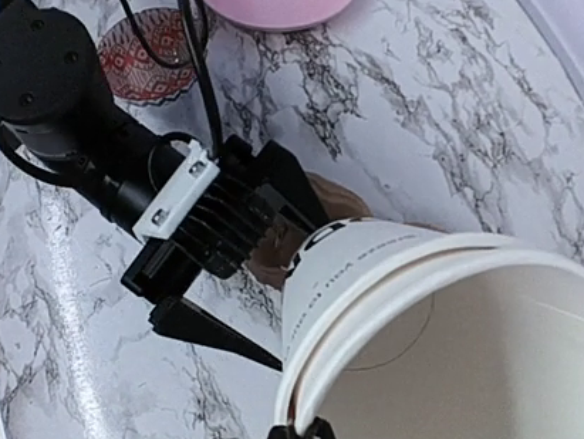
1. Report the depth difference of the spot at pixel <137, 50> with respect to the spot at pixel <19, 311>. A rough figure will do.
3 in
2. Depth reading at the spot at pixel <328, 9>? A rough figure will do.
20 in
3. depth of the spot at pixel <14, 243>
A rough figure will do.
17 in
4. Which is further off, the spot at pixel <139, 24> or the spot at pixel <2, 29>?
the spot at pixel <139, 24>
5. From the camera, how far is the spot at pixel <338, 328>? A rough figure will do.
4 in
